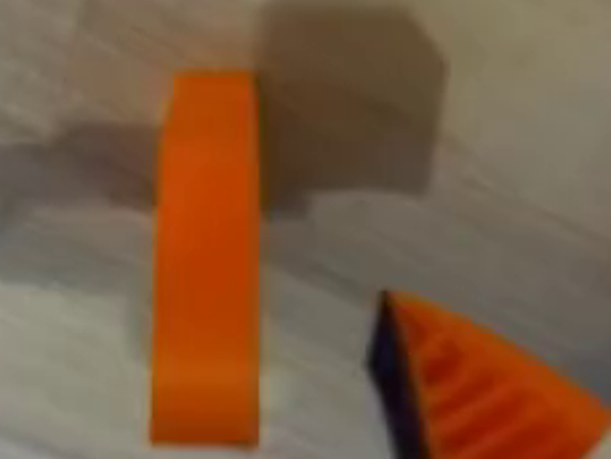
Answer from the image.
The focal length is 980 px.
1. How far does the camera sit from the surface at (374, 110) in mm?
242
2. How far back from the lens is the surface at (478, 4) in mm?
233
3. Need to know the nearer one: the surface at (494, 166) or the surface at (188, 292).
surface at (188, 292)
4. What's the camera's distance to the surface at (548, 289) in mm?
266
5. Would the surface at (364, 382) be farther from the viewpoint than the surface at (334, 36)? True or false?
True
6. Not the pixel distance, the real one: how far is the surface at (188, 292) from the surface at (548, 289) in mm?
122
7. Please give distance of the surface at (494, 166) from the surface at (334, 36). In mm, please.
52
